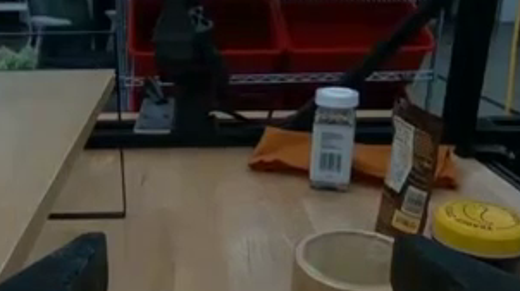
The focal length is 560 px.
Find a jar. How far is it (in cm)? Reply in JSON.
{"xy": [338, 99], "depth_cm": 58.9}
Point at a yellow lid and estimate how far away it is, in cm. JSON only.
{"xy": [482, 229], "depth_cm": 29.2}
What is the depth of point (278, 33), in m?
2.073
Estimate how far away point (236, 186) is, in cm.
62.6
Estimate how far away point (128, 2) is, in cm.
197.2
